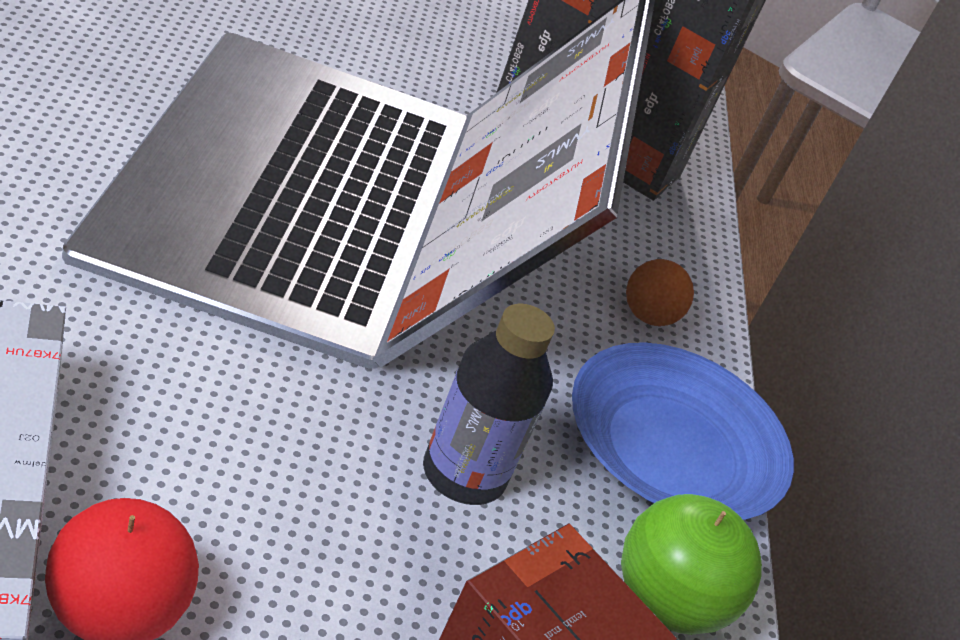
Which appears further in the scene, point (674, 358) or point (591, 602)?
point (674, 358)

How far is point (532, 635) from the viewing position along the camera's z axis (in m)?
0.61

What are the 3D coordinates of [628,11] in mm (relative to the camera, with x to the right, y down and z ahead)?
(109, -226, 924)

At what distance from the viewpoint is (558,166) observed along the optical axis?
0.80m

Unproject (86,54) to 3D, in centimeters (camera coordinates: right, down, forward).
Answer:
(-30.5, -20.6, 97.6)

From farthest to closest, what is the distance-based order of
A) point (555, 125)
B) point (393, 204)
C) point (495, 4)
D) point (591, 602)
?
point (495, 4) > point (393, 204) > point (555, 125) > point (591, 602)

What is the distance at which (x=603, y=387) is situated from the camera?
84.5 cm

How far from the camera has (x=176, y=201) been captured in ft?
2.82

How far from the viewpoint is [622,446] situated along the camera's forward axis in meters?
0.82

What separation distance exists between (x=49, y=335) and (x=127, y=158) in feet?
0.85

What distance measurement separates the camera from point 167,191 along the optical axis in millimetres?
866

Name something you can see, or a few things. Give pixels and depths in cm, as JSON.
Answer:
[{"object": "laptop", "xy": [365, 191], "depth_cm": 93.0}, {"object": "plate", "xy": [681, 427], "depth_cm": 85.2}]

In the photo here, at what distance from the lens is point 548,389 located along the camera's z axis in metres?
0.71

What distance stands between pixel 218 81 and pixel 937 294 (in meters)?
0.87

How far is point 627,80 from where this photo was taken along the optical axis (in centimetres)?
82.4

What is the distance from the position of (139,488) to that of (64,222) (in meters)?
0.23

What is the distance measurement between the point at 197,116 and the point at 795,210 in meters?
1.91
